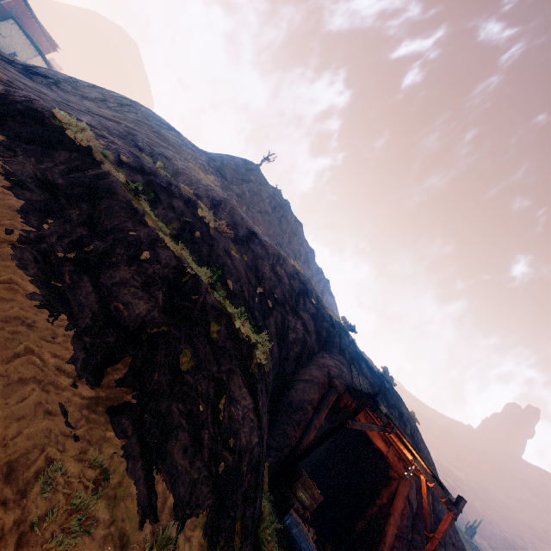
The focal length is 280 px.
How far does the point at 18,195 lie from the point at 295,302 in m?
11.2

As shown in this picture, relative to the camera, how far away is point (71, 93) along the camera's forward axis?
23250mm

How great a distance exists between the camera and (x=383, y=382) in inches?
628

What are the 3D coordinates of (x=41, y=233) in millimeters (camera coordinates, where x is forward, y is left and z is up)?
(5199, 4411, 788)

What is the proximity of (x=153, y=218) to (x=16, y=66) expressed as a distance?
25481 mm

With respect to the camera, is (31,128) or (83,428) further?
(31,128)

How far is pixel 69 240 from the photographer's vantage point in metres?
5.59

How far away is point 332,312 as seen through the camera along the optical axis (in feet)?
53.1

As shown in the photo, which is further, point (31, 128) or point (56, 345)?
point (31, 128)

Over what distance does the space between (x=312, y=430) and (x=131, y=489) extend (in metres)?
8.50

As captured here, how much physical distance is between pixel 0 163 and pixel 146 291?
4002mm

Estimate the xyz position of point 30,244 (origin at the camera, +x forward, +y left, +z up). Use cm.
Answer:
(483, 430, 54)

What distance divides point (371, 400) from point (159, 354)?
25.8 feet

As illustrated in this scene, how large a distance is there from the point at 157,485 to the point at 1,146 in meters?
7.78

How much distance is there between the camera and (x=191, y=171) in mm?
18828

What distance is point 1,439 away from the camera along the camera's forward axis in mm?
2404

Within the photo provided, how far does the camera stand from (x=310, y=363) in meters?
12.3

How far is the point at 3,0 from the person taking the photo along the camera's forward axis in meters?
56.8

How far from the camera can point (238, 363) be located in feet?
20.3

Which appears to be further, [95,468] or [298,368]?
[298,368]

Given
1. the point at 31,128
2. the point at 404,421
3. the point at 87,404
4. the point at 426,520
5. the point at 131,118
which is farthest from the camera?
the point at 131,118

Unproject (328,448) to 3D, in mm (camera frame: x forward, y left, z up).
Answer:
(16031, -3081, -10045)

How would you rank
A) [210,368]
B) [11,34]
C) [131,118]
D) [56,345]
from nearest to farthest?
[56,345] < [210,368] < [131,118] < [11,34]
